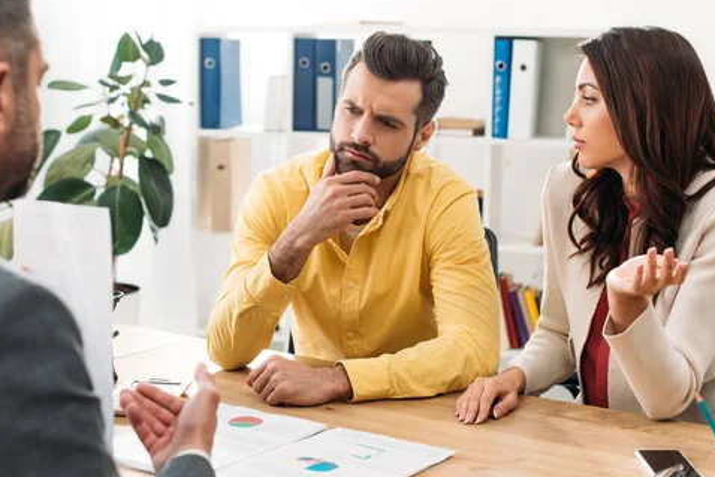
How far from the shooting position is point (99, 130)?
11.7ft

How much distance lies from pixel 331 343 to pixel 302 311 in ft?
0.29

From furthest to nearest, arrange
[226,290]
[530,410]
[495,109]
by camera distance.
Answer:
[495,109], [226,290], [530,410]

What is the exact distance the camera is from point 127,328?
2.20 meters

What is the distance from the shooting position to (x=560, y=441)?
5.10ft

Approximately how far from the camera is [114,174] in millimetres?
3923

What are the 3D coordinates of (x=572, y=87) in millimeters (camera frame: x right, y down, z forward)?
(736, -518, 3601)

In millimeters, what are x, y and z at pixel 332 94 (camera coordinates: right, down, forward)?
(-86, -502, 3676)

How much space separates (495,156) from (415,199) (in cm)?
163

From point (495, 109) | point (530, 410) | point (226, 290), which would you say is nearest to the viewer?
point (530, 410)

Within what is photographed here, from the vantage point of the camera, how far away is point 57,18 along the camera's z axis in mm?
3695

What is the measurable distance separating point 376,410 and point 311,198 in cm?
47

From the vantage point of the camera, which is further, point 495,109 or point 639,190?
point 495,109

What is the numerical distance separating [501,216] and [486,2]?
2.57ft

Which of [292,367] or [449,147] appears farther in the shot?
[449,147]

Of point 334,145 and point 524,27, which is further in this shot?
point 524,27

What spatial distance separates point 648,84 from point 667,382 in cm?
57

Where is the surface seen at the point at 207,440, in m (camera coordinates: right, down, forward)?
(-0.16, 0.22, 1.15)

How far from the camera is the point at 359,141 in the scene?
2.09 m

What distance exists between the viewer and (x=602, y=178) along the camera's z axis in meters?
2.08

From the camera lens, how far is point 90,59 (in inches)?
151

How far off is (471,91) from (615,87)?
194 cm

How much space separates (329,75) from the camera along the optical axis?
12.0 feet
